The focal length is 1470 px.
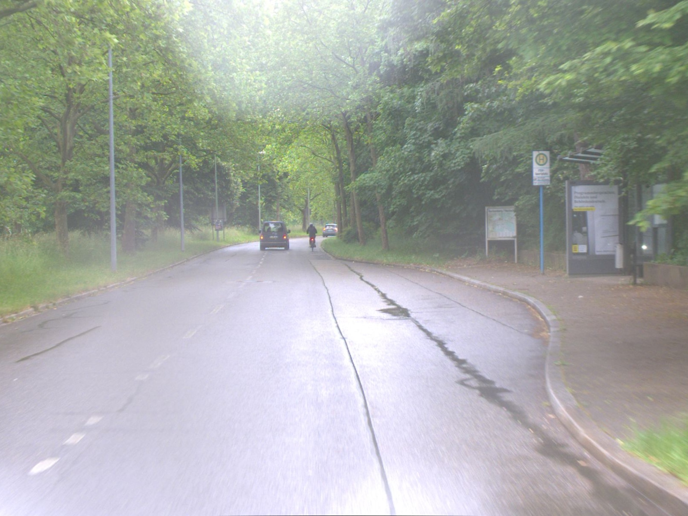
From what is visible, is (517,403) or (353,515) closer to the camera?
(353,515)

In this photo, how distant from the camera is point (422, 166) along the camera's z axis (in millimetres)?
54131

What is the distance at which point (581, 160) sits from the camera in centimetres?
3646

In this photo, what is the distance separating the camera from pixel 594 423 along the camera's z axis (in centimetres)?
1106

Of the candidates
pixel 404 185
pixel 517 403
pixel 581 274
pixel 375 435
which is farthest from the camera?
pixel 404 185

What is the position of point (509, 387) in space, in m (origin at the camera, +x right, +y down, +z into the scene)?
(1.63, 1.27, 14.58)

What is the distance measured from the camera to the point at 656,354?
16729mm

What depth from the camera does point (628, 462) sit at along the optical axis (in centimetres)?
932

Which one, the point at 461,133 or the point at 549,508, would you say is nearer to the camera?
the point at 549,508

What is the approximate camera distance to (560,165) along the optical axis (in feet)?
128

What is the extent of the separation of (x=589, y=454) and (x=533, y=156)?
110 feet

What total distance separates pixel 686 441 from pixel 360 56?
214 ft

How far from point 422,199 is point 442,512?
5175 centimetres

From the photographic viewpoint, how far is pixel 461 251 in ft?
178

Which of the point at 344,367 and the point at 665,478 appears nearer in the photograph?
the point at 665,478

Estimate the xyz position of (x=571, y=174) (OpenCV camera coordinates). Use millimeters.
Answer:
(6237, -2273, 40432)

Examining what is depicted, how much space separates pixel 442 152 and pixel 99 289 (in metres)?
18.4

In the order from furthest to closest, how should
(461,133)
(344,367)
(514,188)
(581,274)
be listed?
(461,133)
(514,188)
(581,274)
(344,367)

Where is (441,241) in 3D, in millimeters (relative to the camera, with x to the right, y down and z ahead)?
(4133, -703, 62456)

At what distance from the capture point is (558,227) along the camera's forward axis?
143ft

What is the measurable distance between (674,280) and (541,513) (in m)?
22.9

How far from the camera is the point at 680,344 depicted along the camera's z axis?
58.2ft

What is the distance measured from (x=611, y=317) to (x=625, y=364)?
23.7 ft
